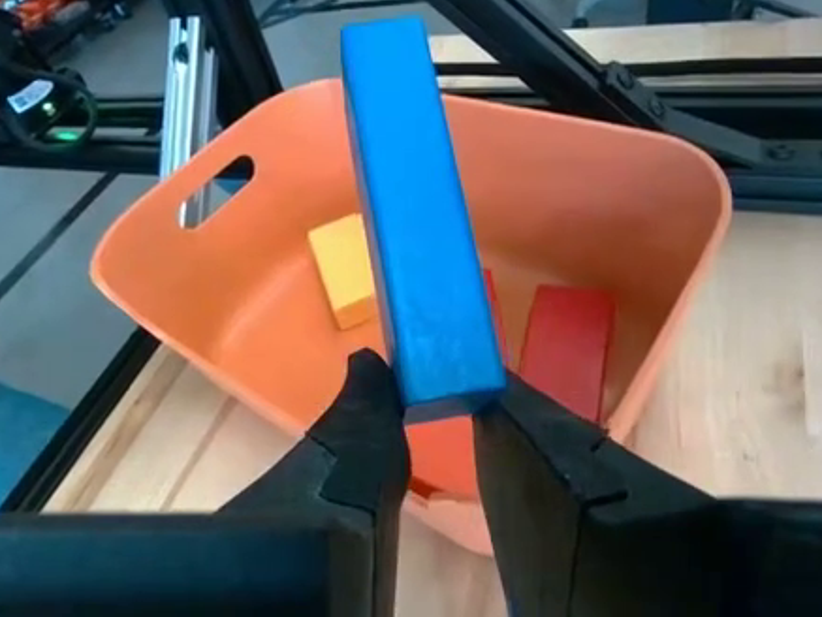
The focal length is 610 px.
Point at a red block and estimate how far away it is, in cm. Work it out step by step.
Location: (569, 328)
Endpoints: (522, 345), (604, 357)
Apparent size = √((604 − 522)² + (357 − 345)²) = 83 px
Actual size ≈ 3.1 cm
Distance = focal length × actual size ÷ apparent size = 610 × 3.1 ÷ 83 = 22.8 cm
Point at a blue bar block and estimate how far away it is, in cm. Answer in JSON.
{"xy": [435, 313], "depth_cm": 8.5}
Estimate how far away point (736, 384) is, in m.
0.216
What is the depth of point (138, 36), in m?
2.682
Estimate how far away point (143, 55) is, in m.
2.537
